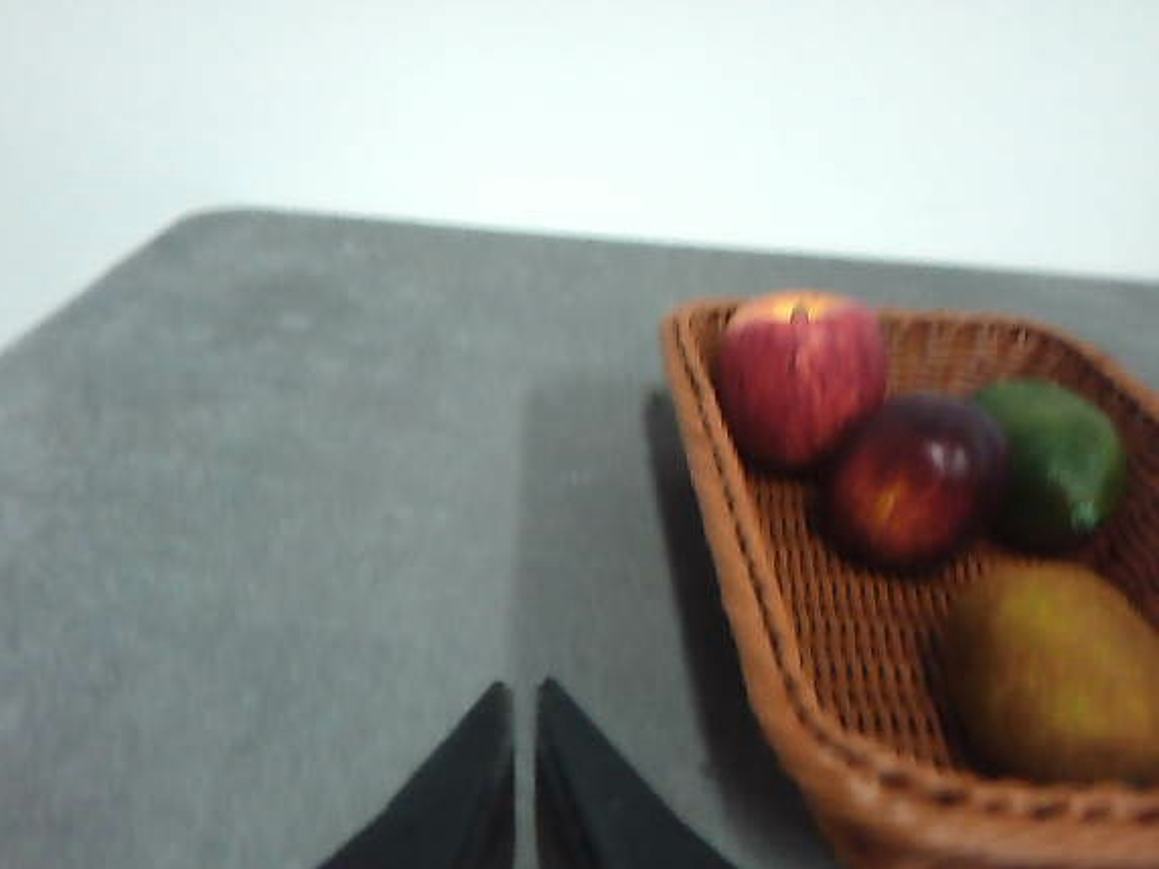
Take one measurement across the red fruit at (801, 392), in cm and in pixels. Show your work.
True size ~ 7.3 cm
Edges: (801, 292), (801, 466)
Size in pixels = 466 - 292 = 174 px
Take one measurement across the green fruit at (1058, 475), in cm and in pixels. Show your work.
True size ~ 6.7 cm
Edges: (1043, 382), (1070, 548)
Size in pixels = sqrt((1070 - 1043)**2 + (548 - 382)**2) = 168 px
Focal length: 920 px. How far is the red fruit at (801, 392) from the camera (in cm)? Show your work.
Depth = focal length * true size / size in pixels = 920 * 7.3 / 174 = 38.6 cm
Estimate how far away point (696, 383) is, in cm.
35.9
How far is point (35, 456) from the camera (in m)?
0.386
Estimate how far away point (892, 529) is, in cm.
32.1
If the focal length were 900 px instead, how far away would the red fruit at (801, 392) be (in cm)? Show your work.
Depth = focal length * true size / size in pixels = 900 * 7.3 / 174 = 37.8 cm
